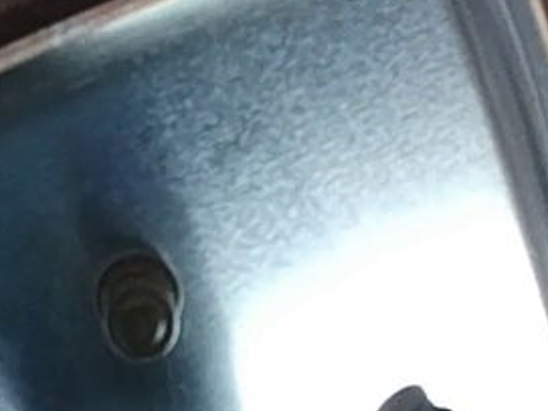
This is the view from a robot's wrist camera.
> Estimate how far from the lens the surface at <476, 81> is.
About 5.3 inches.
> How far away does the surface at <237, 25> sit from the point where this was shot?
4.9 inches from the camera.
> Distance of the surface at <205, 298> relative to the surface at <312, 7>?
Close to 2.3 inches.
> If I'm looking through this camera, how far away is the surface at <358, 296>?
5.2 inches.
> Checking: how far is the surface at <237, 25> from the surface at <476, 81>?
About 1.9 inches apart.
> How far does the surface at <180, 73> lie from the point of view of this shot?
I'd say 4.8 inches.
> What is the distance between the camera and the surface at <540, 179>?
That's 5.5 inches.
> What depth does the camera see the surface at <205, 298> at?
Around 5.0 inches.
